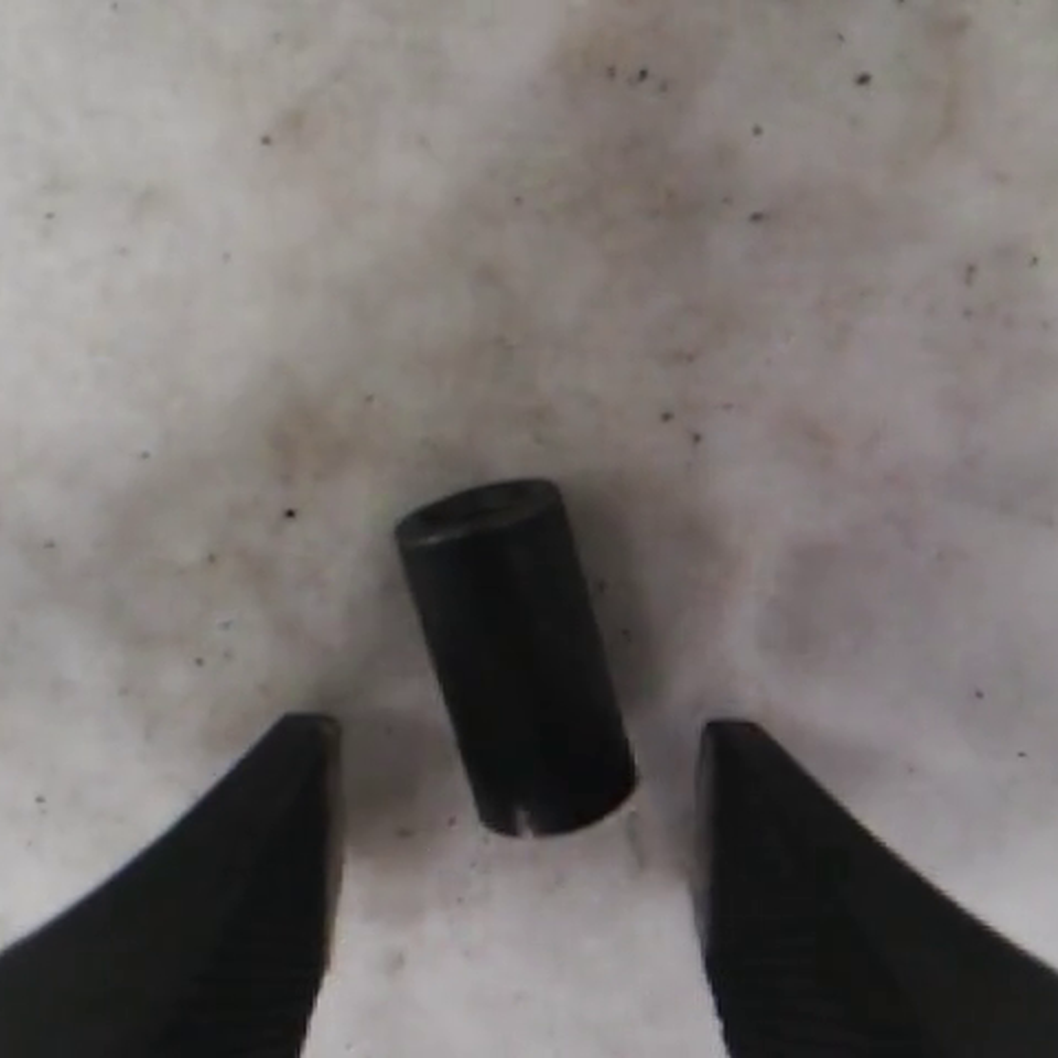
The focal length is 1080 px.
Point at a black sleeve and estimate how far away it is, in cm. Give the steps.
Location: (519, 657)
Edges: (471, 490), (566, 832)
Size in the image = √((566 - 471)² + (832 - 490)²) = 355 px
Real size ≈ 3.6 cm
Distance from the camera = focal length × real size / size in the image = 1080 × 3.6 / 355 = 11.0 cm
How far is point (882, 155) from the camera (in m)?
0.110
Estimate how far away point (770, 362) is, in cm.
11.5
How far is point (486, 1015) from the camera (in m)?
0.133
